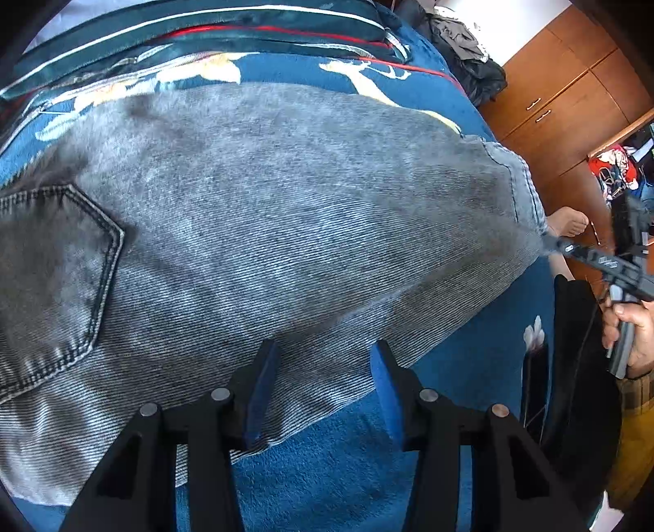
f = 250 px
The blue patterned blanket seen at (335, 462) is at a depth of 11 centimetres.
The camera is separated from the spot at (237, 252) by 12 centimetres.
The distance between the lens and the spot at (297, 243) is 13 centimetres.
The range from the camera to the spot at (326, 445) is 12 centimetres.
